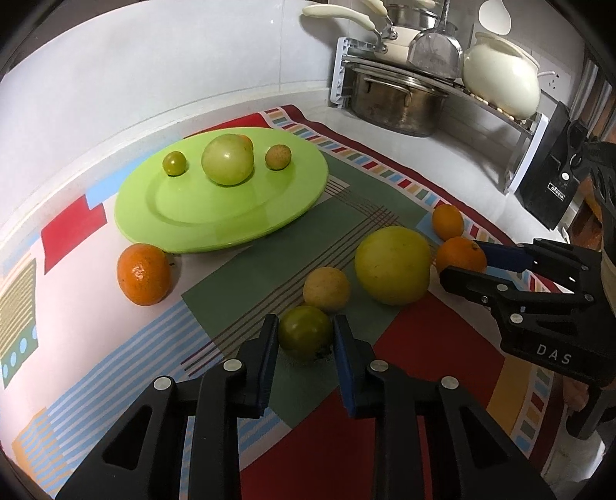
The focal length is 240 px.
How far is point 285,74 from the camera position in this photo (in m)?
0.330

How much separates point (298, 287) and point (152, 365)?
11.0 cm

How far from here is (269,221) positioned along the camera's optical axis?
0.548 feet

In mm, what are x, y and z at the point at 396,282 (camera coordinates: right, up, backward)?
(50, -12, -123)

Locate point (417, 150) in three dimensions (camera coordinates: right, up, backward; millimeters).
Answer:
(187, 184, -330)

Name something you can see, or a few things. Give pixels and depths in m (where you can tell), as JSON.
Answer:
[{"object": "black knife block", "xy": [550, 184]}, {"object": "small dark green fruit", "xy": [305, 337], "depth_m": 0.104}, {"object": "small yellow fruit", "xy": [326, 289], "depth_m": 0.131}, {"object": "big yellow-green fruit", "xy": [392, 265], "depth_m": 0.123}, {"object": "white pot", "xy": [500, 87]}, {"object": "green plate", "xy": [180, 215], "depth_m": 0.187}]

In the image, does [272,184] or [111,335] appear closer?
[111,335]

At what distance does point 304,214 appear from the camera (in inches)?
7.91

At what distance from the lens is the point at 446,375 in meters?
0.120

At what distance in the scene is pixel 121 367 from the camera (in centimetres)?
10.7

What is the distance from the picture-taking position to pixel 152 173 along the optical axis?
8.41 inches

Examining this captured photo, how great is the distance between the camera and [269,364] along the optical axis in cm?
8.5

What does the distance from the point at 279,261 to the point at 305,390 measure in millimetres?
90

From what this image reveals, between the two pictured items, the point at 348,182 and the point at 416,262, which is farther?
the point at 348,182

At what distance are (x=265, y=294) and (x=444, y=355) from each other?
0.417ft

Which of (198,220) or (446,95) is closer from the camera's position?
(198,220)

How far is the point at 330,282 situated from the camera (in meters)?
0.132

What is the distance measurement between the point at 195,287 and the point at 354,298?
0.109m
